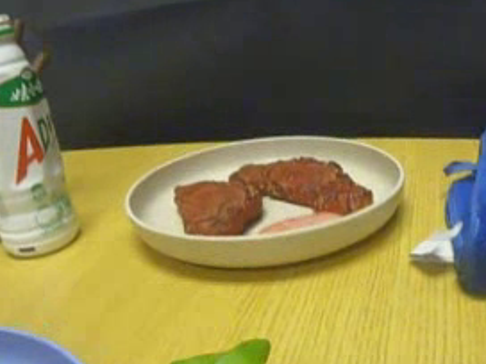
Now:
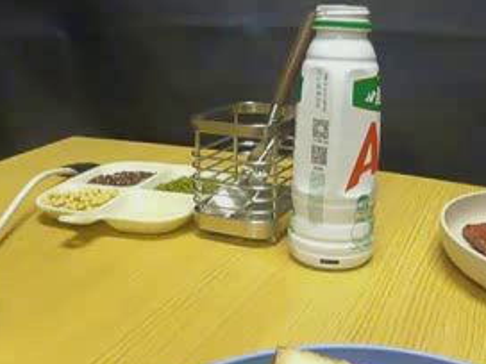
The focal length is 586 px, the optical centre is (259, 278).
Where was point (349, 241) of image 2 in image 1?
[37, 228]
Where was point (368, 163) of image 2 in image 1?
[32, 154]
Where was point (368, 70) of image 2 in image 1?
[11, 71]
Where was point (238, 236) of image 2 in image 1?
out of view
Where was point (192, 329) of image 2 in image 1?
out of view
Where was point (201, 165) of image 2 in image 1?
out of view
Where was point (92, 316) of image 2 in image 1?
out of view
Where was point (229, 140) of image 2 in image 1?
out of view
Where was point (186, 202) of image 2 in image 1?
out of view
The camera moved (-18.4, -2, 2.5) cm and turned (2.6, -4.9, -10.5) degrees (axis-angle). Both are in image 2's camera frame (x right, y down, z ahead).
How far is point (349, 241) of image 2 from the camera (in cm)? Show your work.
In image 1: (37, 228)
Lens distortion: too large to triangulate
Estimated depth: about 41.4 cm
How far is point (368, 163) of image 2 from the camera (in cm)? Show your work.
In image 1: (32, 154)
Lens distortion: too large to triangulate
Estimated depth: about 38.8 cm
